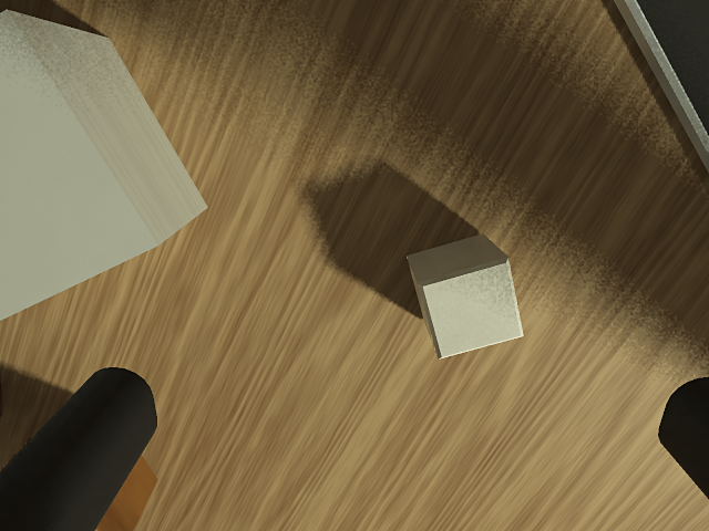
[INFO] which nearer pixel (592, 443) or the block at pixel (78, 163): the block at pixel (78, 163)
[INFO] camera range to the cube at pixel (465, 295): 0.147 m
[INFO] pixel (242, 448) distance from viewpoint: 0.203 m
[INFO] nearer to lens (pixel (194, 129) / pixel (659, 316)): pixel (194, 129)
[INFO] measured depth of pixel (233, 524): 0.218 m
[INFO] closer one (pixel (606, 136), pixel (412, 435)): pixel (606, 136)
